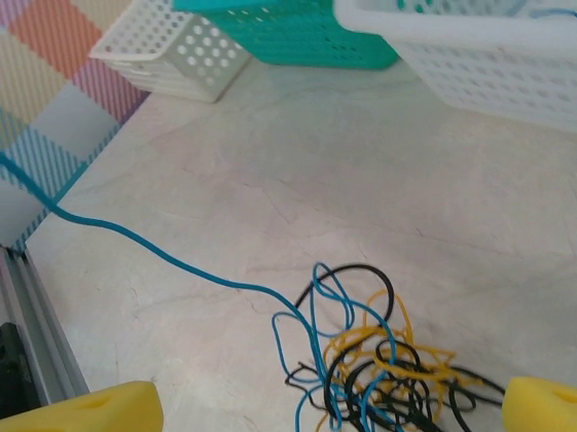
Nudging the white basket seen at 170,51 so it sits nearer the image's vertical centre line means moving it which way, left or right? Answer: Right.
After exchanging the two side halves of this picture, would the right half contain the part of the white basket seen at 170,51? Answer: Yes.
